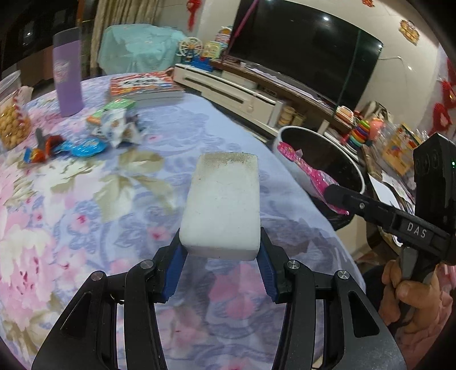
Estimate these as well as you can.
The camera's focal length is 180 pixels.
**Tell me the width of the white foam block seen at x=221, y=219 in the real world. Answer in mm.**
45

